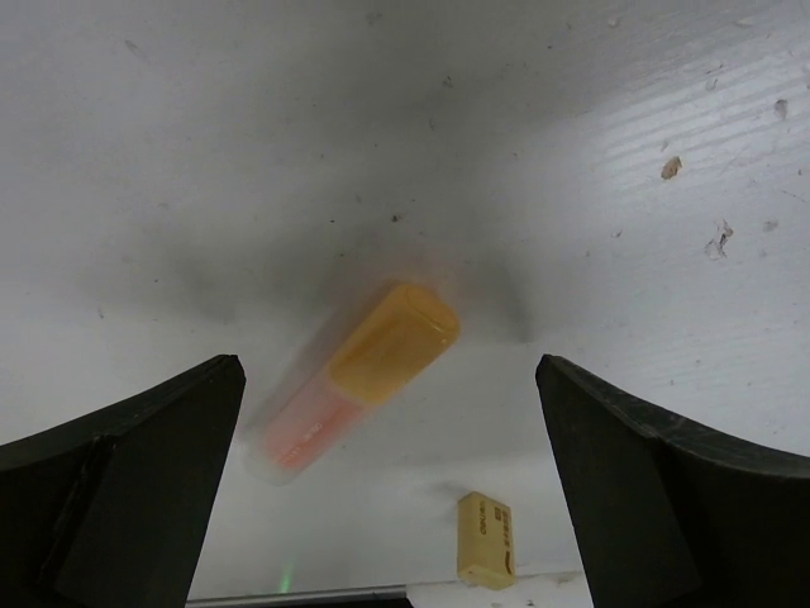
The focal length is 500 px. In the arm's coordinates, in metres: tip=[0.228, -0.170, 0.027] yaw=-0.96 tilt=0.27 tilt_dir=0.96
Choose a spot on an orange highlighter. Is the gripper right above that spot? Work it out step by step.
Orange highlighter: at (366, 366)
Where the gripper would land: (389, 365)
Offset right in the image ~ -0.006 m
Offset up in the image ~ 0.000 m
Image right, in the arm's axes = (cos(yaw), sin(yaw)) = (cos(-0.96), sin(-0.96)) = (0.574, -0.819)
Image up, in the arm's axes = (-sin(yaw), cos(yaw)) = (0.819, 0.574)
Move = offset right * image right + offset up * image up = -0.006 * (0.574, -0.819) + 0.000 * (0.819, 0.574) = (-0.003, 0.005) m
Target = tip + move = (0.228, -0.170) + (-0.003, 0.005) = (0.225, -0.165) m
Length of the move = sqrt((-0.003)**2 + 0.005**2) = 0.006 m
Lined up (within 0.02 m)? 0.006 < 0.02, so yes
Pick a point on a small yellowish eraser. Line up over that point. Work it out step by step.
Small yellowish eraser: at (486, 538)
Where the gripper would land: (389, 365)
Offset right in the image ~ 0.037 m
Offset up in the image ~ -0.092 m
Image right, in the arm's axes = (cos(yaw), sin(yaw)) = (cos(-0.96), sin(-0.96)) = (0.574, -0.819)
Image up, in the arm's axes = (-sin(yaw), cos(yaw)) = (0.819, 0.574)
Move = offset right * image right + offset up * image up = 0.037 * (0.574, -0.819) + (-0.092) * (0.819, 0.574) = (-0.054, -0.083) m
Target = tip + move = (0.228, -0.170) + (-0.054, -0.083) = (0.174, -0.253) m
Length of the move = sqrt((-0.054)**2 + (-0.083)**2) = 0.099 m
Lined up before the move (within 0.02 m)? 0.099 >= 0.02, so no
